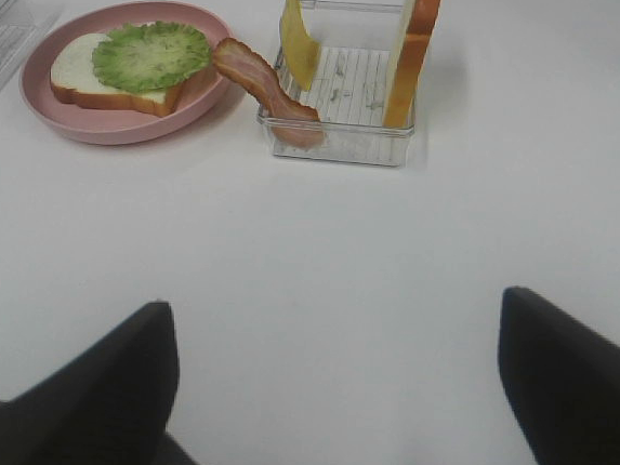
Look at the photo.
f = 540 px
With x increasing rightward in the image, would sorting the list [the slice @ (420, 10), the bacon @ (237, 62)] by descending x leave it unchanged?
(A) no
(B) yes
B
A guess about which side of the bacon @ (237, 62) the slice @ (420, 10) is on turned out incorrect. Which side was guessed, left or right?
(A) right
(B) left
B
